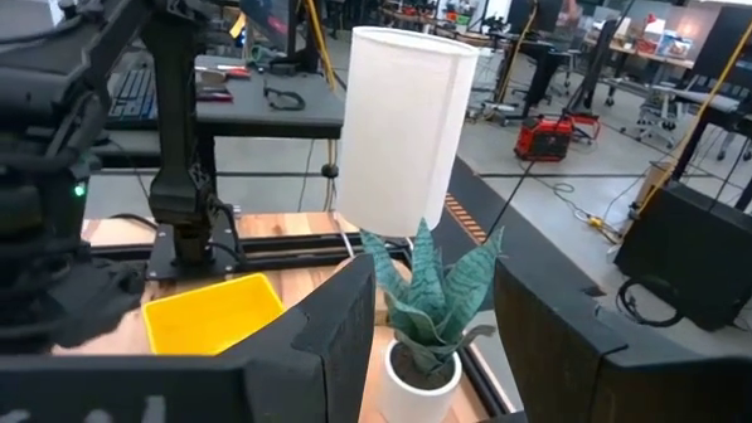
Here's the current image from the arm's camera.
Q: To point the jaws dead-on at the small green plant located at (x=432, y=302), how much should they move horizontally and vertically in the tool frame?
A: 26 mm right / 217 mm down
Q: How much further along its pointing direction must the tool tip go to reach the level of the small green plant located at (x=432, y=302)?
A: 299 mm
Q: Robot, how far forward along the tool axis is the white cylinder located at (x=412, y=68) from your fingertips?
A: 377 mm
